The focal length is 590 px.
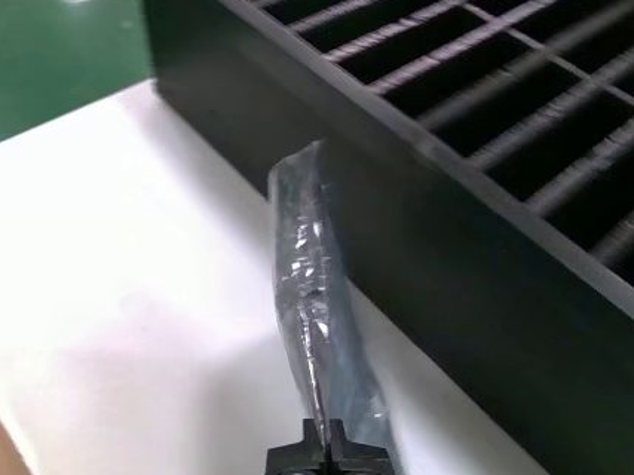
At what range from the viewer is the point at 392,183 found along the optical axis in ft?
1.055

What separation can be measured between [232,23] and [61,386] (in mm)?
245

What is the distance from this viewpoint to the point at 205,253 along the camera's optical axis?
0.420 meters

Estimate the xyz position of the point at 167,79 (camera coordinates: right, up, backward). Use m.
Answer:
(-0.124, 0.131, -0.477)

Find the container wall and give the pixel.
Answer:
[456,230]

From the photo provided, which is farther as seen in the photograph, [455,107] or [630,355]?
[455,107]

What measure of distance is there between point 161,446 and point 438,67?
11.48 inches

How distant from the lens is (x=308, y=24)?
396 millimetres

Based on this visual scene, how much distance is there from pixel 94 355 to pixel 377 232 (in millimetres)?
194

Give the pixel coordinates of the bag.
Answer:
[311, 275]

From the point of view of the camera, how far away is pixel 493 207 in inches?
10.73

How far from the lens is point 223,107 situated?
0.428m

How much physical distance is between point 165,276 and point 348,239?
129 millimetres

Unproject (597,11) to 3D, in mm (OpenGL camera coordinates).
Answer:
(217, 175, -448)

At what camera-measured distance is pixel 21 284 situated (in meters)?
0.389

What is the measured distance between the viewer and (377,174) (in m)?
0.328

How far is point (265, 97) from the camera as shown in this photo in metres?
0.375

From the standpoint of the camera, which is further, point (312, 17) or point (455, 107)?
point (312, 17)
